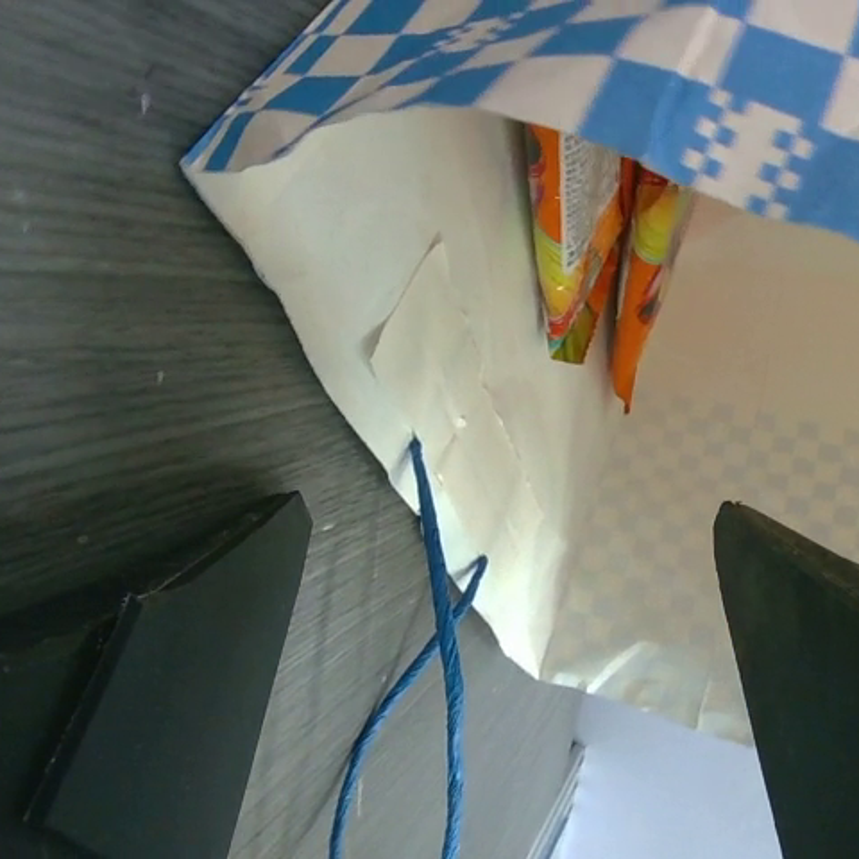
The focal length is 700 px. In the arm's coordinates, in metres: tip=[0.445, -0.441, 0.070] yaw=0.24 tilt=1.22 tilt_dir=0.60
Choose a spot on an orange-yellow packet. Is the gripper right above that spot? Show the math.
Orange-yellow packet: pixel (663, 201)
Spot straight below the gripper: (340, 469)
Error right in the image ≈ 0.135 m
Error up in the image ≈ 0.037 m
Image right, in the arm's axes = (cos(yaw), sin(yaw)) = (cos(0.24), sin(0.24)) = (0.971, 0.238)
Image up, in the arm's axes = (-sin(yaw), cos(yaw)) = (-0.238, 0.971)
Move = error right × image right + error up × image up = 0.135 × (0.971, 0.238) + 0.037 × (-0.238, 0.971) = (0.122, 0.068) m
Target = tip + move = (0.445, -0.441) + (0.122, 0.068) = (0.567, -0.373) m
Distance to move = √(0.122² + 0.068²) = 0.140 m
Lined up (within 0.02 m)? 0.140 ≥ 0.02, so no
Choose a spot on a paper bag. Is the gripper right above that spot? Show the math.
Paper bag: pixel (825, 385)
Spot straight below the gripper: (340, 469)
Error right in the image ≈ 0.223 m
Error up in the image ≈ -0.061 m, after correcting for the viewing angle (in raw pixels, the point is above the landing spot)
Image right, in the arm's axes = (cos(yaw), sin(yaw)) = (cos(0.24), sin(0.24)) = (0.971, 0.238)
Image up, in the arm's axes = (-sin(yaw), cos(yaw)) = (-0.238, 0.971)
Move = error right × image right + error up × image up = 0.223 × (0.971, 0.238) + (-0.061) × (-0.238, 0.971) = (0.231, -0.006) m
Target = tip + move = (0.445, -0.441) + (0.231, -0.006) = (0.676, -0.447) m
Distance to move = √(0.231² + (-0.006)²) = 0.231 m
Lined up (within 0.02 m)? 0.231 ≥ 0.02, so no
